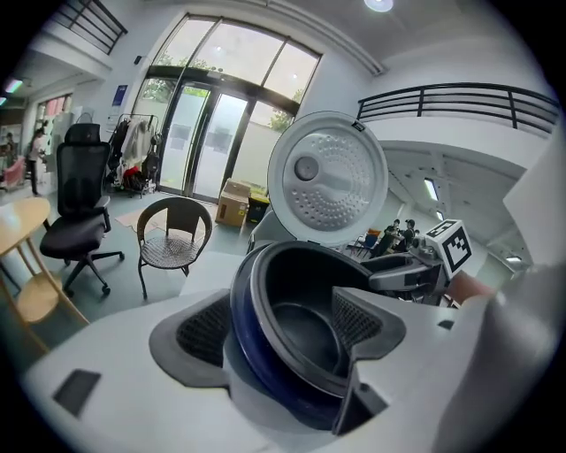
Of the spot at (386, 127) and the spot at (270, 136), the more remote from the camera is the spot at (270, 136).
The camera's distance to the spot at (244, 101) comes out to 9 ft.
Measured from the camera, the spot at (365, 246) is 17 ft away.
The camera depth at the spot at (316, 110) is 9 ft.
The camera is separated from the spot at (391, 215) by 18 ft.
